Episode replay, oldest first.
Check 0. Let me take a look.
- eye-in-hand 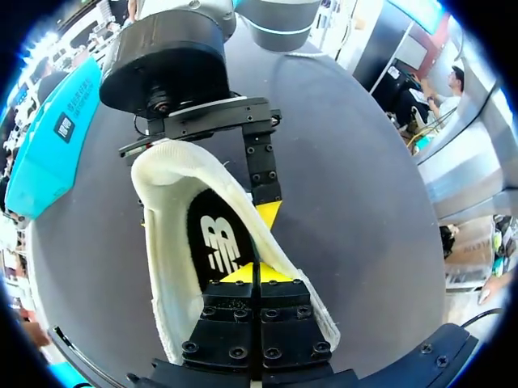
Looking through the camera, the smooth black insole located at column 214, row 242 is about 5.1 inches away.
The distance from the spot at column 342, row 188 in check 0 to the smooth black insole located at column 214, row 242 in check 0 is 6.4 inches.
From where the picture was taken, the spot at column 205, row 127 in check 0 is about 4.1 inches away.
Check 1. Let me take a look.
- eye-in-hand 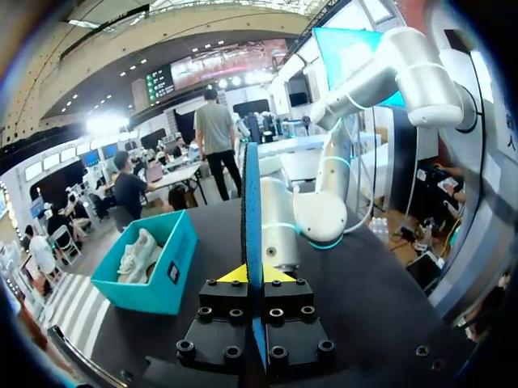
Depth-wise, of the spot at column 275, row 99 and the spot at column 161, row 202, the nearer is the spot at column 161, row 202.
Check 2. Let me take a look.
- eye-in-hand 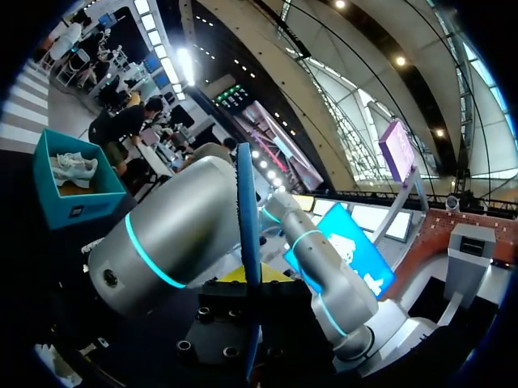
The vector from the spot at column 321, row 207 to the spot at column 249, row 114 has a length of 169.9 inches.
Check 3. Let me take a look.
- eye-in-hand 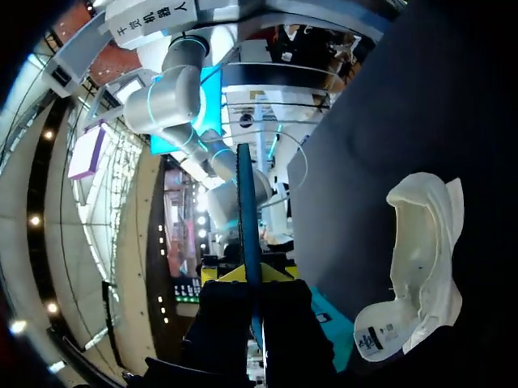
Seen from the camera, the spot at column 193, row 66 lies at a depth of 11.7 inches.
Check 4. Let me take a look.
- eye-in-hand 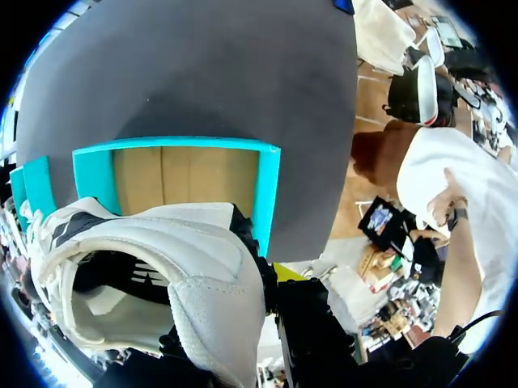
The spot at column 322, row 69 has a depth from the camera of 11.8 inches.
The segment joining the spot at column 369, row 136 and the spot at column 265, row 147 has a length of 22.8 inches.
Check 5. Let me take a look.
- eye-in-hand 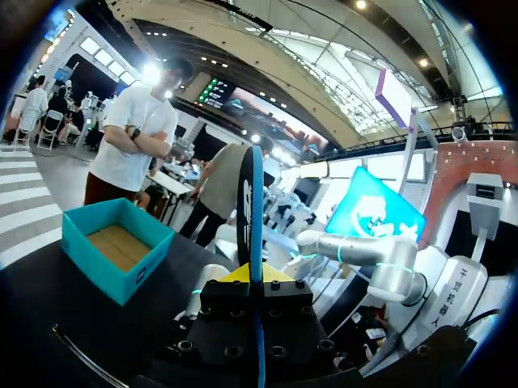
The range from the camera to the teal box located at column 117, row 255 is 17.6 inches.
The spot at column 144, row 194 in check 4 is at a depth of 13.6 inches.
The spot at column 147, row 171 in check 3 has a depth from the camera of 214.2 inches.
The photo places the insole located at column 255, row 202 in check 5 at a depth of 4.0 inches.
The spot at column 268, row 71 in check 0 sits 10.6 inches from the camera.
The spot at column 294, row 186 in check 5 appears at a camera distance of 250.9 inches.
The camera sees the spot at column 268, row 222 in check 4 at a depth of 10.4 inches.
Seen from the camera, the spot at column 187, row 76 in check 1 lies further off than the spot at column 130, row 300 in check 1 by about 166.9 inches.
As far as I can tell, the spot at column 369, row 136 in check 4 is 21.6 inches from the camera.
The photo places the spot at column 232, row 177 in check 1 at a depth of 93.0 inches.
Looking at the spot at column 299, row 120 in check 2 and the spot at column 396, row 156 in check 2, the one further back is the spot at column 299, row 120 in check 2.
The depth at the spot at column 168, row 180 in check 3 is 237.0 inches.
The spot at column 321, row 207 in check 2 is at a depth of 200.4 inches.
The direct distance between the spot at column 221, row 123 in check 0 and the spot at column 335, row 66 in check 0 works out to 16.1 inches.
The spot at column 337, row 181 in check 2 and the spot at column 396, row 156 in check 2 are 187.5 inches apart.
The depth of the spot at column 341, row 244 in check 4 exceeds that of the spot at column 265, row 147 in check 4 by 50.8 inches.
